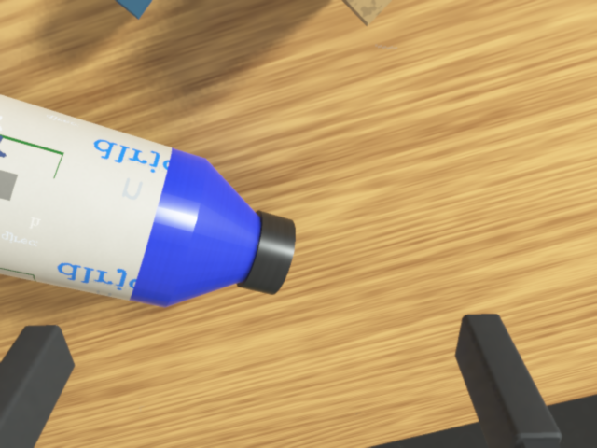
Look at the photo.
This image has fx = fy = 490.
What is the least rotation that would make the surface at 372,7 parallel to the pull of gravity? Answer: Around 90°
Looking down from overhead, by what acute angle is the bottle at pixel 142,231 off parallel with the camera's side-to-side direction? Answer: Around 23°
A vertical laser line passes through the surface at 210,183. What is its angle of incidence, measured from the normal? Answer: Around 82°
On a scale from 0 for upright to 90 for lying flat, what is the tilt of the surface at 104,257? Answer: Around 80°
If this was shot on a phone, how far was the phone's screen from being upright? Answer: Around 52°
